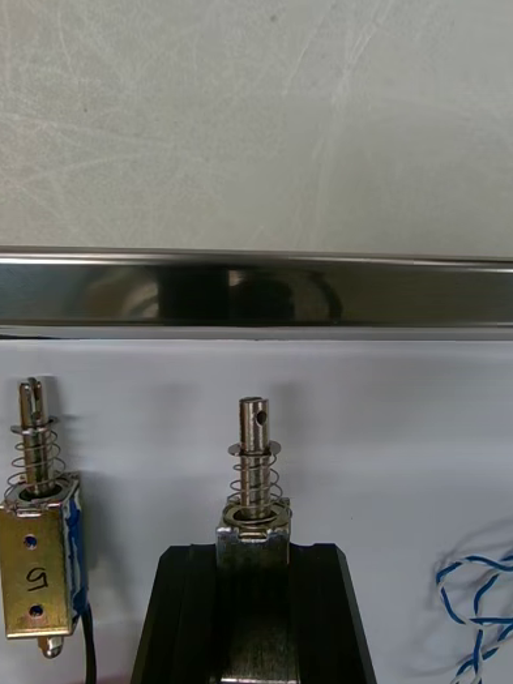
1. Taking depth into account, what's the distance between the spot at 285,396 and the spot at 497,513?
6.8 centimetres
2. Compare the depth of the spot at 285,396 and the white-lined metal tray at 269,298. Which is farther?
the spot at 285,396
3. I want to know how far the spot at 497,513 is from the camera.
13.5 centimetres
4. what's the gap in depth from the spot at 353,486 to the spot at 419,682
2.2 centimetres
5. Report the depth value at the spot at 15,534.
10.2 centimetres
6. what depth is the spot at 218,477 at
12.1 centimetres
